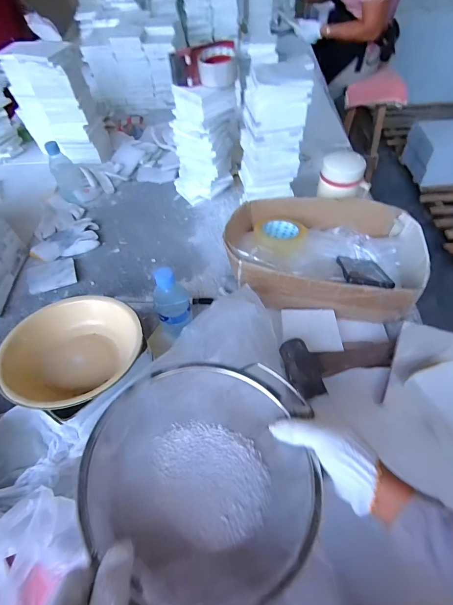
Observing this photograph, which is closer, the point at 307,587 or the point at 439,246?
the point at 307,587

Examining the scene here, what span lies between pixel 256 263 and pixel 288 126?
28.1 cm

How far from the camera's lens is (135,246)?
832 millimetres

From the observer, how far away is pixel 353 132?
1957 mm

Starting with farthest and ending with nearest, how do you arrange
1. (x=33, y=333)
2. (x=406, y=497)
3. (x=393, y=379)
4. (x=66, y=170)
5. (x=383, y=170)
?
(x=383, y=170) → (x=66, y=170) → (x=393, y=379) → (x=33, y=333) → (x=406, y=497)

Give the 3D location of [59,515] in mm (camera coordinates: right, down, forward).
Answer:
(-184, 235, 371)

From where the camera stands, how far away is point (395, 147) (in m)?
2.237

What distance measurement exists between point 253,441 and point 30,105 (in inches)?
40.81

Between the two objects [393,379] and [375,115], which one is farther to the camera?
[375,115]

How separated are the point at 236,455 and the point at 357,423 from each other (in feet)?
0.743

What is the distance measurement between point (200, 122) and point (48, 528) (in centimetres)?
75.3

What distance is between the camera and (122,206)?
933 millimetres

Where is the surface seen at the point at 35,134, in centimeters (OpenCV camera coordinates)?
(-57.0, -49.7, 102.2)

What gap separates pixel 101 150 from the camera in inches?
38.92

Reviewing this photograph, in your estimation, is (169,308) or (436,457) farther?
(169,308)

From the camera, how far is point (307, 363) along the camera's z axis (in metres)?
0.522

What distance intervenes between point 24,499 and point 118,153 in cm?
91.9

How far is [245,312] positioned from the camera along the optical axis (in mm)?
563

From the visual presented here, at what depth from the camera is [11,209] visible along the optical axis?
3.053ft

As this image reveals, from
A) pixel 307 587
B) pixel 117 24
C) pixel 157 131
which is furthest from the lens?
pixel 117 24

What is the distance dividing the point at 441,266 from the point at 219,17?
146.8cm

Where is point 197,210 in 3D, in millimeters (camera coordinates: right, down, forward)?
(-76, -238, 894)

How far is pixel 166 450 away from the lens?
411 mm
